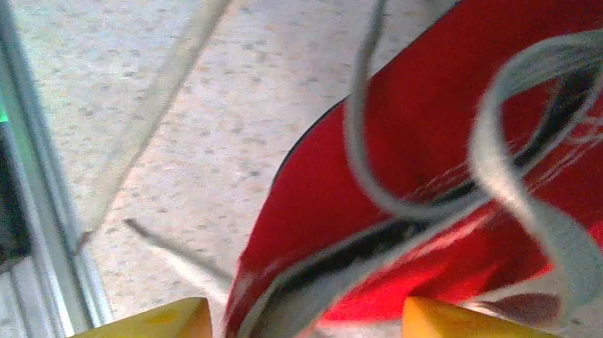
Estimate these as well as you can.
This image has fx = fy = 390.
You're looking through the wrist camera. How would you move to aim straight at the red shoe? Relative to where the gripper currently aims, the red shoe lies 0.2 inches to the right and 0.7 inches up.
